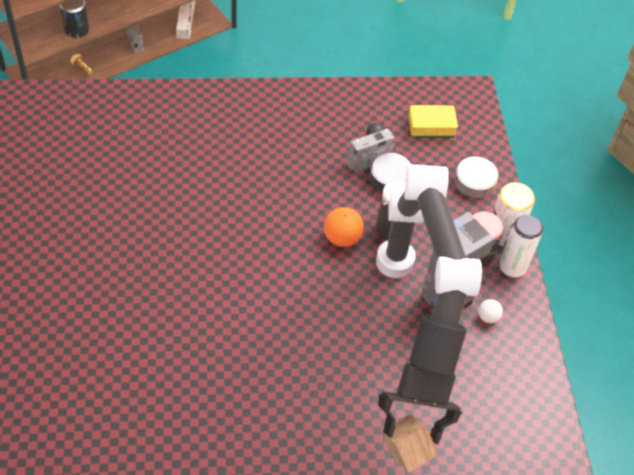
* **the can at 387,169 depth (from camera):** 6 feet
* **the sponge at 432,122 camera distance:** 7 feet
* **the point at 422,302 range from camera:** 6 feet
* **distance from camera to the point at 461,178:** 6 feet
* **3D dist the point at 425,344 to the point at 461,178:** 2 feet
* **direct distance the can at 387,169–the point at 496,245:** 1 foot
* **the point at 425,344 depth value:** 5 feet
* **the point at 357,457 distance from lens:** 5 feet
